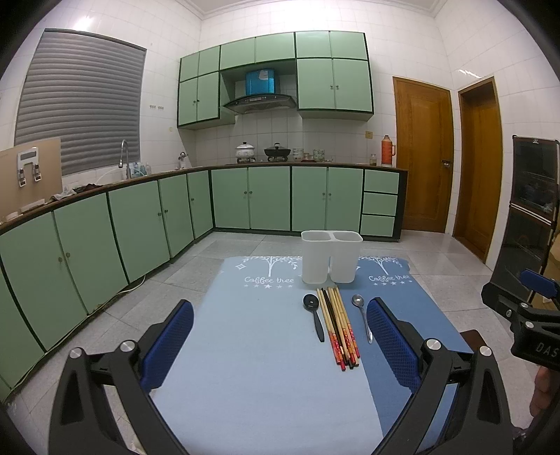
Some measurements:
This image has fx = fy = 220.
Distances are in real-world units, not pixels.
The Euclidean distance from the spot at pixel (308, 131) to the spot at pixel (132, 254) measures 2.3 meters.
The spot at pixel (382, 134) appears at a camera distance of 2.2 meters.
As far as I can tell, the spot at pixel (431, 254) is 1.8 meters from the camera.
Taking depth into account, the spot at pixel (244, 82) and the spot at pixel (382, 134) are 1.9 meters apart.
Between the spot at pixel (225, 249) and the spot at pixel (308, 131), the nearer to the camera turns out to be the spot at pixel (225, 249).
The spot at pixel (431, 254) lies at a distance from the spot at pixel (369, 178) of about 1.0 meters.
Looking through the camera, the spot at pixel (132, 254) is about 1.3 meters away.
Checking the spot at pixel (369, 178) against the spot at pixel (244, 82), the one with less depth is the spot at pixel (369, 178).
